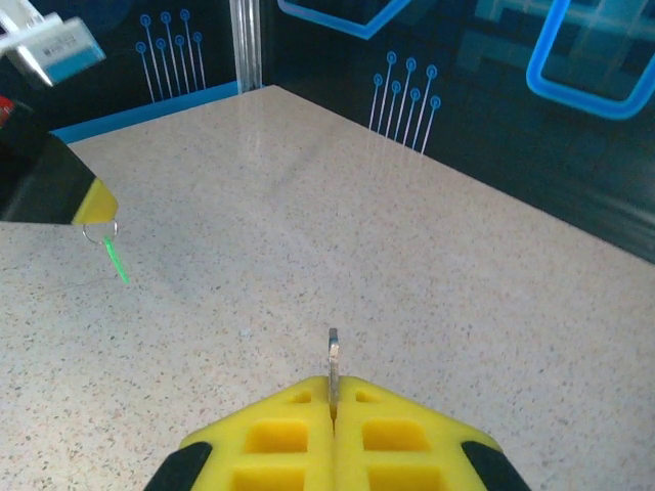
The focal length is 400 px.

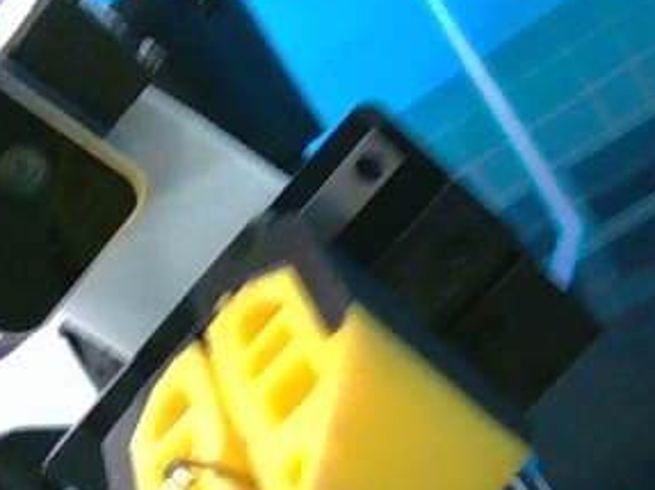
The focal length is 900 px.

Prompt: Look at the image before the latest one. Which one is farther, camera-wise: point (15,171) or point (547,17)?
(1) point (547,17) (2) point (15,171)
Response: 1

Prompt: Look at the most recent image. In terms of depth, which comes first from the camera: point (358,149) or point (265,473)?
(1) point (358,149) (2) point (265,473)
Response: 2

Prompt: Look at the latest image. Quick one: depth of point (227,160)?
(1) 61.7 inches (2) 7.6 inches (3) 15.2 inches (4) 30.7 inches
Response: 2

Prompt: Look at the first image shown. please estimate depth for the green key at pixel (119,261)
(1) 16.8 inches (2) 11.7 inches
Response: 1

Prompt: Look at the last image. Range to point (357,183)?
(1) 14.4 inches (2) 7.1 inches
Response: 2

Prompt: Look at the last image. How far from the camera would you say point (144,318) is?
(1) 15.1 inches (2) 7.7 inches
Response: 2

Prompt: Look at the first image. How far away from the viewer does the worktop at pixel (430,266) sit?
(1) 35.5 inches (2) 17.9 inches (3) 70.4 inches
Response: 2

